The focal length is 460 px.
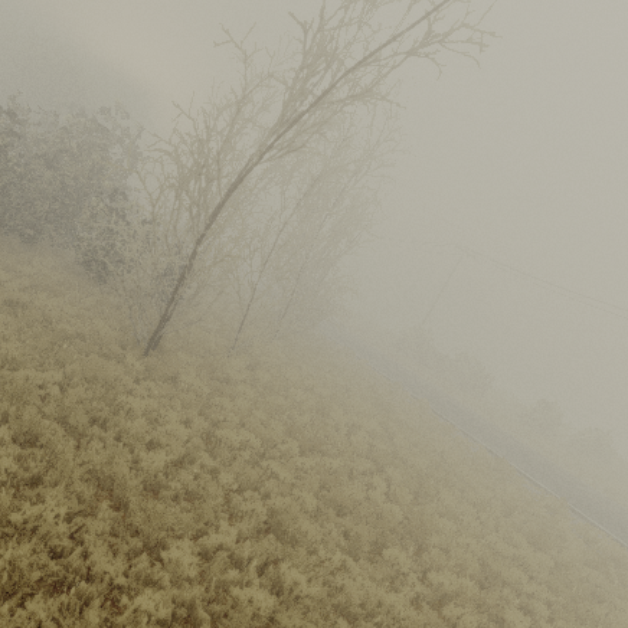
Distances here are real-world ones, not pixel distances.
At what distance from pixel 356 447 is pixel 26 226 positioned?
53.8 ft

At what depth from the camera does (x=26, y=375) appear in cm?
891

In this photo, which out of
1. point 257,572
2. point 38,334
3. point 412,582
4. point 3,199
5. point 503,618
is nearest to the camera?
point 257,572

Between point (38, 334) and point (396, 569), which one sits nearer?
point (396, 569)

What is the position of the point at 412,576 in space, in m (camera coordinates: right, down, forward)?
(1.80, 4.89, 8.31)

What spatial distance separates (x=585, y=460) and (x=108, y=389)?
3475 centimetres

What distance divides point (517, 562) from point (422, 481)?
10.3 ft

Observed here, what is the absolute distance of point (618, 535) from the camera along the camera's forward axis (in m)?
18.2

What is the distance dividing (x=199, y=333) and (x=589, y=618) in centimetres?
1419

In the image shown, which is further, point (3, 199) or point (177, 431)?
point (3, 199)

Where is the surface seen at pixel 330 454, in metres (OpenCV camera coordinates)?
(0.42, 3.97, 12.66)

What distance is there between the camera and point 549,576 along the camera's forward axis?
11070mm

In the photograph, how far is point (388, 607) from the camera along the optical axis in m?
7.07

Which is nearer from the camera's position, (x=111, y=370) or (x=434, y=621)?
(x=434, y=621)

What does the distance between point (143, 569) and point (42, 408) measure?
13.6ft

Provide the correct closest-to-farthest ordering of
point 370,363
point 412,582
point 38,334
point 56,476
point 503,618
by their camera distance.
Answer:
point 56,476 → point 412,582 → point 503,618 → point 38,334 → point 370,363

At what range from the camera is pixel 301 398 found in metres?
16.0

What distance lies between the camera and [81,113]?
2436cm

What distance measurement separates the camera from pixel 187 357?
14260 mm

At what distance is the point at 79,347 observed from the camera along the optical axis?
11.6m

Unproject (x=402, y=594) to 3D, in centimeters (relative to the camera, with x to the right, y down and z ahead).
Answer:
(149, 480, 762)
